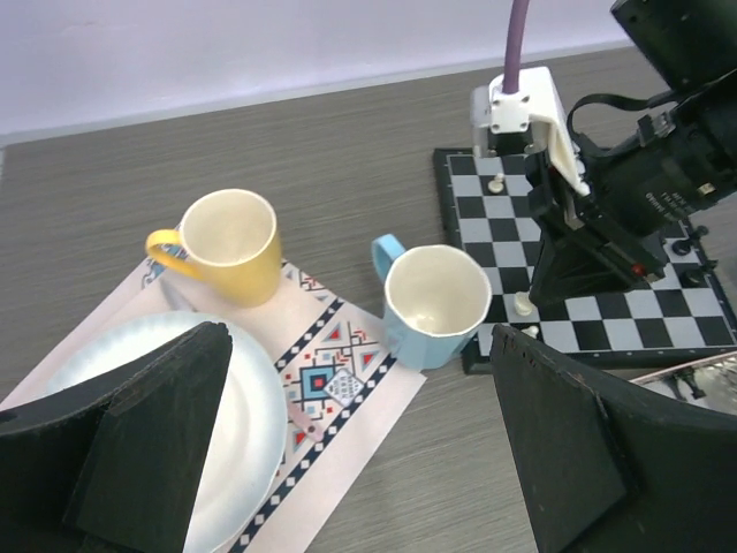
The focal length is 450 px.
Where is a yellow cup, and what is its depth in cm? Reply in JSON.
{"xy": [228, 233], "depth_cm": 43.7}
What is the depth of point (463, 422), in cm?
41.2
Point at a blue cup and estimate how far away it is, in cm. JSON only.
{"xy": [435, 287], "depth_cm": 41.4}
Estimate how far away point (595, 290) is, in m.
0.324
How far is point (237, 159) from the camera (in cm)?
55.7
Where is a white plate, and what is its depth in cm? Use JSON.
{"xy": [249, 432], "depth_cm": 37.9}
